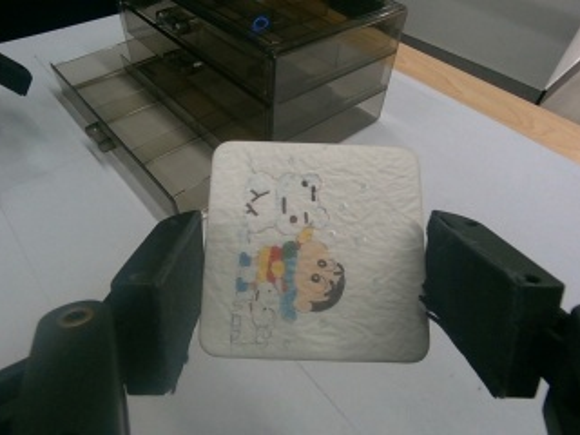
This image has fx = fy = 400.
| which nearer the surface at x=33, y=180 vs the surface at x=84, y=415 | The surface at x=84, y=415 |
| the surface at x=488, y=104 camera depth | 16.7 inches |
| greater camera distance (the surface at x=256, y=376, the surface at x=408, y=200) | The surface at x=256, y=376 |
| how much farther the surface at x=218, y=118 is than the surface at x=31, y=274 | 2.9 inches |
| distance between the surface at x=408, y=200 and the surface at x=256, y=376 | 6.0 inches |
